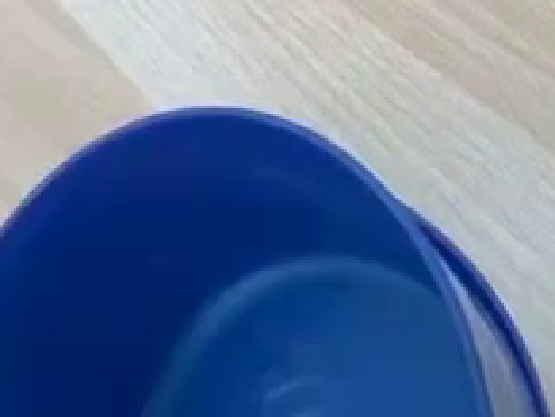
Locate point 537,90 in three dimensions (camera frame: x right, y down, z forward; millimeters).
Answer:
(59, -27, 197)

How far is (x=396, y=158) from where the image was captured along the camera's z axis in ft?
0.67

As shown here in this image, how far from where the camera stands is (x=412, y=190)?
0.655 ft

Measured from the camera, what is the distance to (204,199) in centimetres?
17.1

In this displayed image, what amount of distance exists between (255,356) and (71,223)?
45 mm

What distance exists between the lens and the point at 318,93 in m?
0.21

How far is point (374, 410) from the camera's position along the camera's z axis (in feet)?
0.57

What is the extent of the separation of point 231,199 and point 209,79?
0.198 ft

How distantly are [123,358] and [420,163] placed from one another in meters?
0.08

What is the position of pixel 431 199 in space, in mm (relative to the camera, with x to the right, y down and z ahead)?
(35, -2, 198)

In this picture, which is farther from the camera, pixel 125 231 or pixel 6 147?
pixel 6 147

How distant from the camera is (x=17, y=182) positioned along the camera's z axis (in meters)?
0.23

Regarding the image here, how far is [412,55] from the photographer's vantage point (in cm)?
20.8

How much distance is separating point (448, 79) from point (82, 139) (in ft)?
0.30

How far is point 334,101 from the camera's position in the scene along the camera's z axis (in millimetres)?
211

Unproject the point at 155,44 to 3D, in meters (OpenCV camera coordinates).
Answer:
(-0.029, -0.040, 0.231)

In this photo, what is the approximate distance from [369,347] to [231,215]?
1.48 inches

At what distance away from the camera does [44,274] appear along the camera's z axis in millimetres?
172

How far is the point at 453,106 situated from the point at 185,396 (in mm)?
88

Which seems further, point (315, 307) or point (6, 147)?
point (6, 147)
